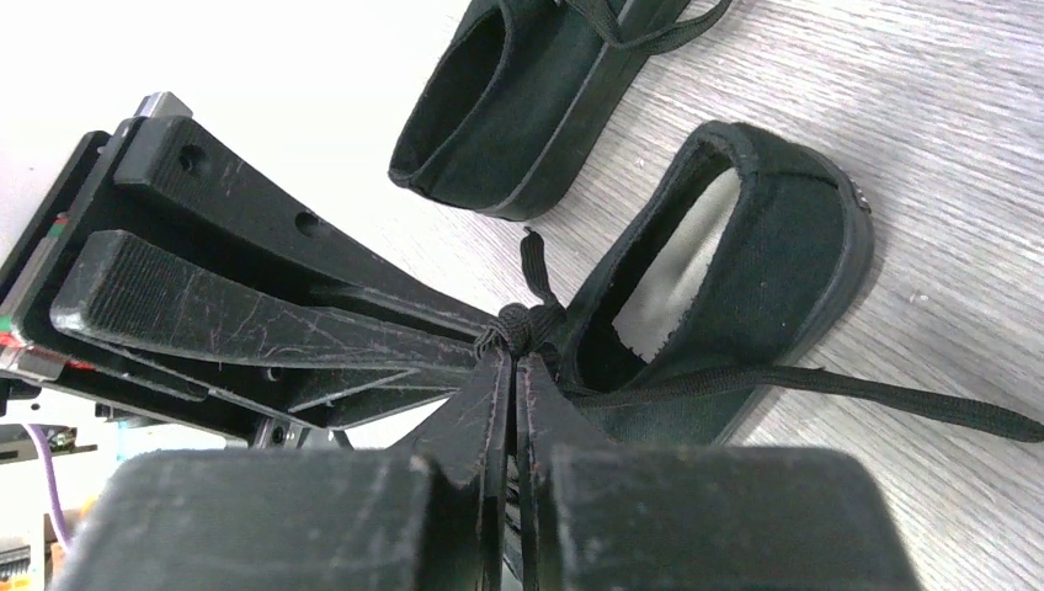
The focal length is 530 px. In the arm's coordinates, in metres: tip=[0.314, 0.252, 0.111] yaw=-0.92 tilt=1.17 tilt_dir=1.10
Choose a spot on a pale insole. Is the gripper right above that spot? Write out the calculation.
Pale insole: at (646, 320)
Where the gripper would land: (645, 356)
Error right in the image ≈ -0.004 m
Error up in the image ≈ 0.013 m
Image right, in the arm's axes = (cos(yaw), sin(yaw)) = (cos(-0.92), sin(-0.92)) = (0.606, -0.796)
Image up, in the arm's axes = (-sin(yaw), cos(yaw)) = (0.796, 0.606)
Move = error right × image right + error up × image up = -0.004 × (0.606, -0.796) + 0.013 × (0.796, 0.606) = (0.008, 0.011) m
Goal = tip + move = (0.314, 0.252) + (0.008, 0.011) = (0.322, 0.263) m
Length of the move = √(0.008² + 0.011²) = 0.014 m
Lined up (within 0.02 m)? 0.014 < 0.02, so yes
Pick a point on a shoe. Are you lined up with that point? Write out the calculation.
Shoe: at (542, 62)
Where the gripper would land: (645, 356)
Error right in the image ≈ -0.040 m
Error up in the image ≈ 0.123 m
Image right, in the arm's axes = (cos(yaw), sin(yaw)) = (cos(-0.92), sin(-0.92)) = (0.606, -0.796)
Image up, in the arm's axes = (-sin(yaw), cos(yaw)) = (0.796, 0.606)
Move = error right × image right + error up × image up = -0.040 × (0.606, -0.796) + 0.123 × (0.796, 0.606) = (0.074, 0.106) m
Goal = tip + move = (0.314, 0.252) + (0.074, 0.106) = (0.388, 0.358) m
Length of the move = √(0.074² + 0.106²) = 0.129 m
Lined up (within 0.02 m)? 0.129 ≥ 0.02, so no
